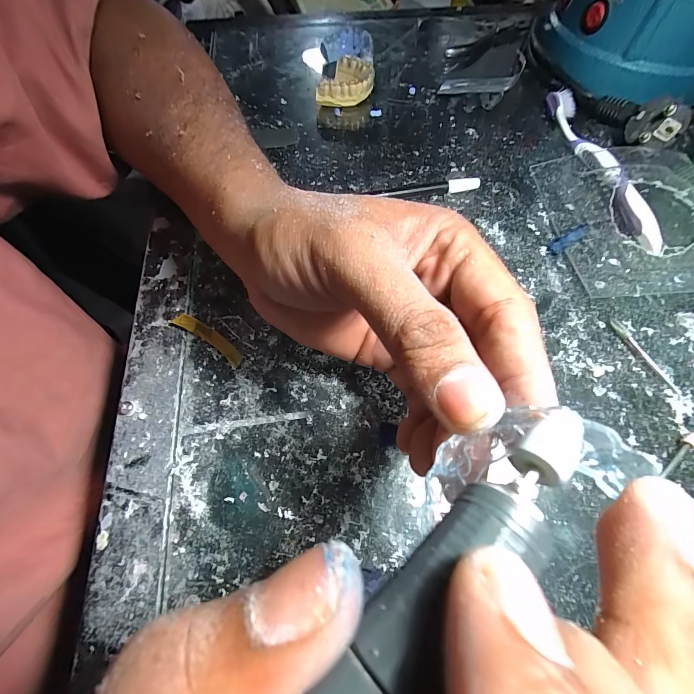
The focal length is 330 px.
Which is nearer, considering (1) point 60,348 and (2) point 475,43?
(1) point 60,348

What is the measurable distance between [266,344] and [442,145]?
0.229 m

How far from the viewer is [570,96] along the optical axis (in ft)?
0.941

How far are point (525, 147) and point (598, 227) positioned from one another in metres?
0.103

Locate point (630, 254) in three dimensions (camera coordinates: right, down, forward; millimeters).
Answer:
(188, -61, 217)

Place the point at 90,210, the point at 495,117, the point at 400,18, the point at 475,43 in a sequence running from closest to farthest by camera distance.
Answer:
the point at 495,117
the point at 475,43
the point at 400,18
the point at 90,210

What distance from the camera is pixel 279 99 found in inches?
11.94

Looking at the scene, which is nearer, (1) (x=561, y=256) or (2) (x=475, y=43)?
(1) (x=561, y=256)

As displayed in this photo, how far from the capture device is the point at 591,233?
226 millimetres

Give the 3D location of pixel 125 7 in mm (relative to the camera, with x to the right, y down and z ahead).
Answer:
(-133, -204, 197)

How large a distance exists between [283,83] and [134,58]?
17.0 centimetres

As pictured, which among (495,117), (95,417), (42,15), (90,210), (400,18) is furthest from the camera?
(90,210)

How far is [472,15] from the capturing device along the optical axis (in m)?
0.374

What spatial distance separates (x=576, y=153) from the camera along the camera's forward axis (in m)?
0.263

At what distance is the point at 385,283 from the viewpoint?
0.307ft

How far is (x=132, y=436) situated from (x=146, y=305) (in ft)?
0.273

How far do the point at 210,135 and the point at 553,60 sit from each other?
339mm

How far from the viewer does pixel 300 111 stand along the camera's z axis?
0.299 m

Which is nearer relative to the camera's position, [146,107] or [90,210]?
[146,107]

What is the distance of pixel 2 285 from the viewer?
0.179m

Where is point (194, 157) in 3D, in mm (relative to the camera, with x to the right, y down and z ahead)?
(-73, -92, 158)

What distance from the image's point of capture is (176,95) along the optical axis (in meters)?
0.175

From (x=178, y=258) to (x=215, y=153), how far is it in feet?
0.311
